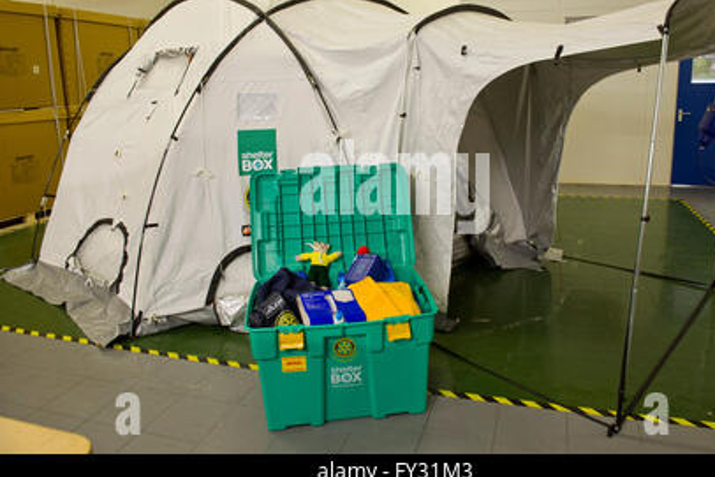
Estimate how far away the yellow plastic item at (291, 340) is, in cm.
258.4
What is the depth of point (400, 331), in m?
2.674
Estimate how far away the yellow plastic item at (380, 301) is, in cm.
285.5
